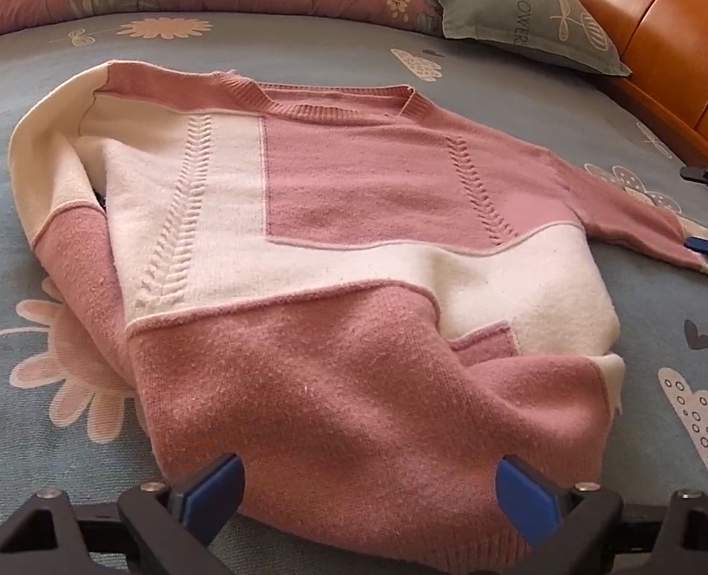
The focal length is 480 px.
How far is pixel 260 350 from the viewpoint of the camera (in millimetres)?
178

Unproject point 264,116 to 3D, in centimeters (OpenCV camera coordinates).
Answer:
(-8.4, -16.3, 42.2)

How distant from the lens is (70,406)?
0.638 feet

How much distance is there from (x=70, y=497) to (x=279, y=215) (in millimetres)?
210

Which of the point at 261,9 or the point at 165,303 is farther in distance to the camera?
the point at 261,9

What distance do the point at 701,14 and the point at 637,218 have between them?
0.660m

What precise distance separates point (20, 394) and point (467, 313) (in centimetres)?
23.6

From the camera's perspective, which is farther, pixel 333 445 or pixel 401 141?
pixel 401 141

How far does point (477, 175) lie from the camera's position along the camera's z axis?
41.6 centimetres

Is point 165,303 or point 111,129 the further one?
point 111,129

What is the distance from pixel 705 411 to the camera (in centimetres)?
28.4

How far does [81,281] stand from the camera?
0.711 ft

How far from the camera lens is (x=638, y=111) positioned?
819mm

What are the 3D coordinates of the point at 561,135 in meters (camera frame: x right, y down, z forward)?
(0.284, -0.219, 0.596)

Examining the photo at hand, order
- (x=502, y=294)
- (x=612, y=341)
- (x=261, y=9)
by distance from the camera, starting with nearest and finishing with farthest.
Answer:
(x=612, y=341) < (x=502, y=294) < (x=261, y=9)

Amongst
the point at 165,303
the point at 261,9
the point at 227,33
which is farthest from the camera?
the point at 261,9

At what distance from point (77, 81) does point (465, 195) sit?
0.328 meters

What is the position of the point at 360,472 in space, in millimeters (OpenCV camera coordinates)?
(2, 67, 164)

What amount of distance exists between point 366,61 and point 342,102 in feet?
0.608

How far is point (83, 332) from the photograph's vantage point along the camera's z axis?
0.226 meters

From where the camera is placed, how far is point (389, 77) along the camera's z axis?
22.74 inches

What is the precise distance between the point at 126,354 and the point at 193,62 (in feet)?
1.486

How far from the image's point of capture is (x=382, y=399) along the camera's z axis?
175 millimetres
